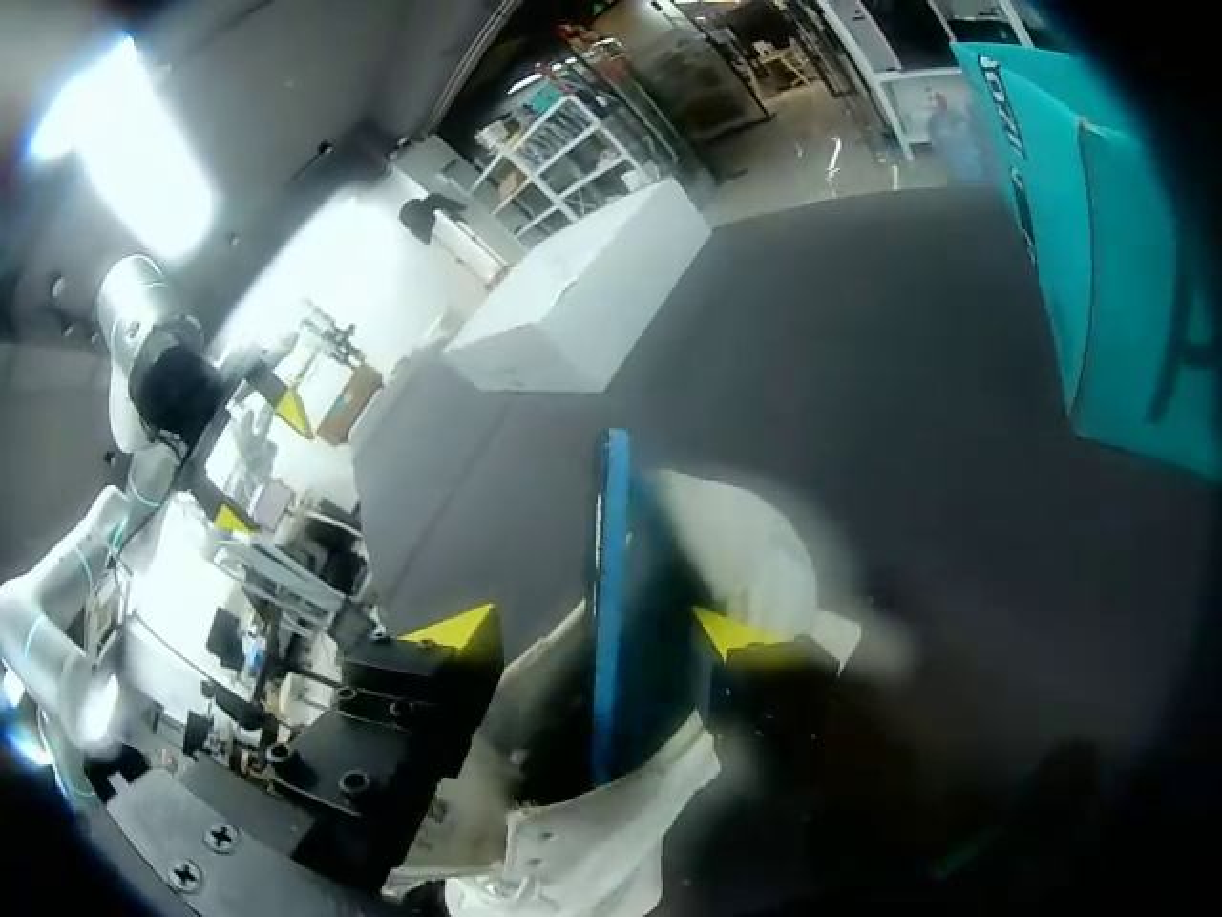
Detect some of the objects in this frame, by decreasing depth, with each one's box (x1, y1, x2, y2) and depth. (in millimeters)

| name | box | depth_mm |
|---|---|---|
| brown cardboard box | [317, 365, 384, 445] | 3495 |
| white box | [445, 180, 710, 392] | 366 |

